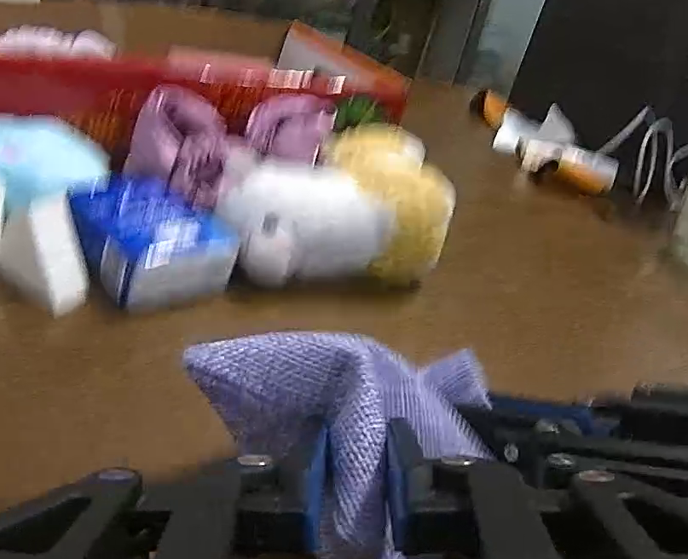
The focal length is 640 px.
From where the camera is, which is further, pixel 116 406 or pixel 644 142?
pixel 644 142

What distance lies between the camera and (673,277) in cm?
46.5

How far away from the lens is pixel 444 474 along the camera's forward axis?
4.17 inches

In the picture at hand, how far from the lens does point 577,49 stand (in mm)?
720

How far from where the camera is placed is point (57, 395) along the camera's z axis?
201 mm

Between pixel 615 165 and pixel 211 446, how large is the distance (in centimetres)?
58.2

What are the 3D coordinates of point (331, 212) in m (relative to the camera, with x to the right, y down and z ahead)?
(-0.006, -0.031, 0.293)

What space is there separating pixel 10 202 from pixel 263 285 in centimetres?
12.6

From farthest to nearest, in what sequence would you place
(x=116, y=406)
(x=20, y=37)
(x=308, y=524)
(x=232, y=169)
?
(x=20, y=37) → (x=232, y=169) → (x=116, y=406) → (x=308, y=524)

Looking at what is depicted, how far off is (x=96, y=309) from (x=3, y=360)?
49 mm

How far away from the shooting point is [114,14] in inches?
20.24

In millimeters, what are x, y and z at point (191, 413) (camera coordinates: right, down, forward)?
(-53, 46, 213)

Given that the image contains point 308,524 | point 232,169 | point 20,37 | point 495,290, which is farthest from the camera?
point 20,37

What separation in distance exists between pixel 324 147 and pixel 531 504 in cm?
29.8

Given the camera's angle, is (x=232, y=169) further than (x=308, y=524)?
Yes

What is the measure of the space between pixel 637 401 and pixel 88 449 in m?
0.185

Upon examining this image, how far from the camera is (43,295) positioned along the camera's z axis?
0.241 metres

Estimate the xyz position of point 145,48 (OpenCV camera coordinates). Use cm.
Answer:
(-18.3, -21.2, 54.1)

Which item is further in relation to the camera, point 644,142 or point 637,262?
point 644,142

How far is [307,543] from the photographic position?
3.66 inches

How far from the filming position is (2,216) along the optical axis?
24.9 centimetres

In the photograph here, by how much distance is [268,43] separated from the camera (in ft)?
1.948
